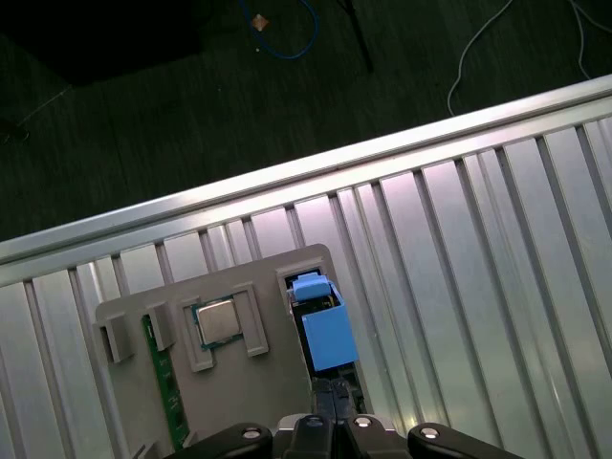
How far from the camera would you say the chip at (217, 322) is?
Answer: around 12.2 inches
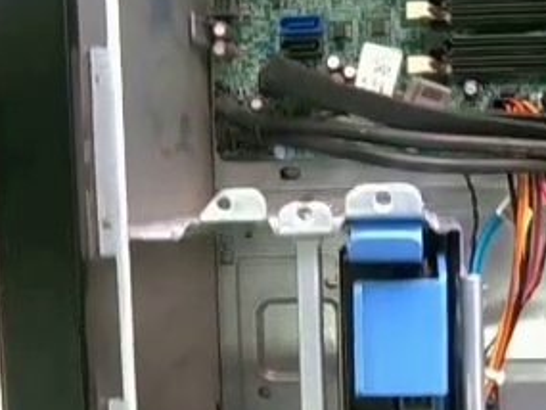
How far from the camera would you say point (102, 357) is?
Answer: around 6.8 inches
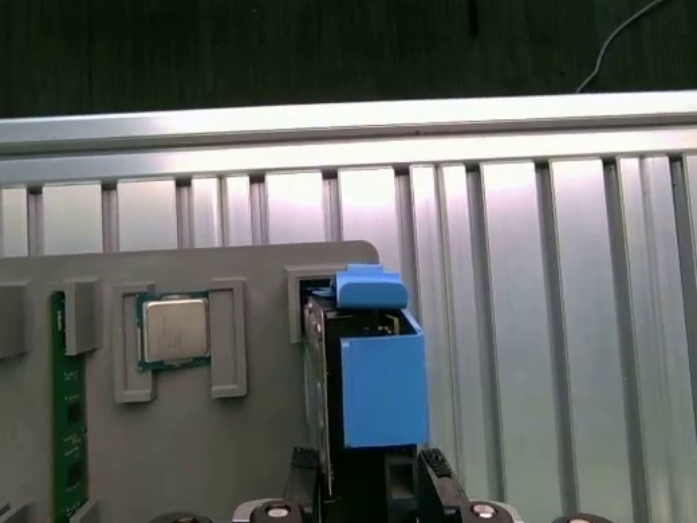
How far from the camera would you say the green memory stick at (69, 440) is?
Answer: around 9.7 inches
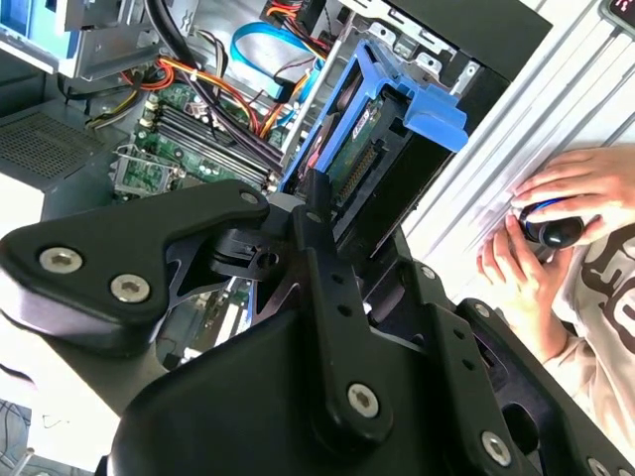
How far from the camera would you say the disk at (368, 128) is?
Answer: around 5.2 inches
